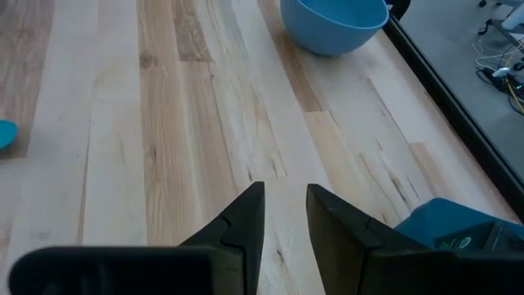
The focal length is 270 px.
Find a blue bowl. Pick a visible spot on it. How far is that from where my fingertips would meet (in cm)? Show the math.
Where the fingertips would meet: at (288, 195), depth ≈ 10.9 cm
Blue bowl: at (332, 25), depth ≈ 31.2 cm
Ahead = object depth − fingertip depth = 31.2 − 10.9 = 20.3 cm
Right of the fingertips ≈ 7.1 cm
Down from the fingertips ≈ -16.4 cm
Straight-line distance = √(ahead² + right² + down²) = √(20.3² + 7.1² + (-16.4)²) = 27.0 cm
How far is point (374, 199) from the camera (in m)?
0.28
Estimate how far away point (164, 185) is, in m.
0.23
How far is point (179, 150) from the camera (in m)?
0.25
